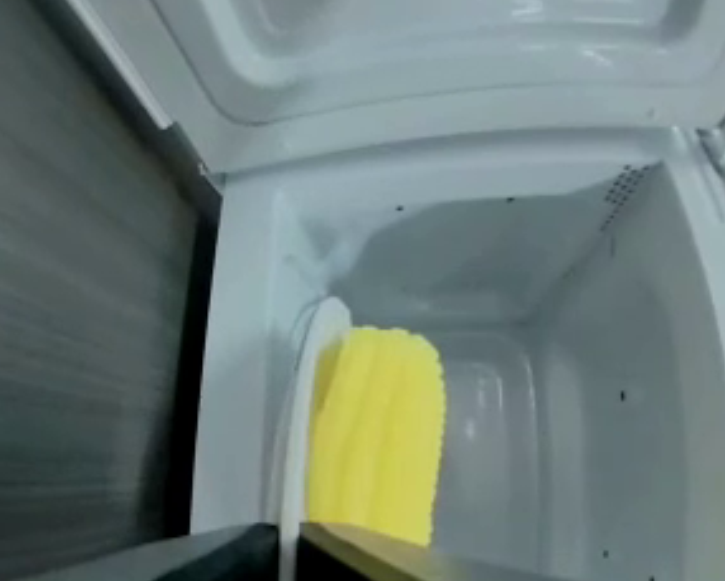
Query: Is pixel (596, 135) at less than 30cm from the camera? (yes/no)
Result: yes
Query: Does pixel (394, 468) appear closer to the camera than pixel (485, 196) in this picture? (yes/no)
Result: yes
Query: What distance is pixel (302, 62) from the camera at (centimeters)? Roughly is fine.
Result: 13cm
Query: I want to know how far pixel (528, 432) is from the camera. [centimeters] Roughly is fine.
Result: 35cm
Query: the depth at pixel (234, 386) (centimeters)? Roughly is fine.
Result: 14cm
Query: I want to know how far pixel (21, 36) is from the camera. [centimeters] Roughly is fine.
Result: 8cm
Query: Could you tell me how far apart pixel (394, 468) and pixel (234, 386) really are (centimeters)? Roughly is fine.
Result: 7cm
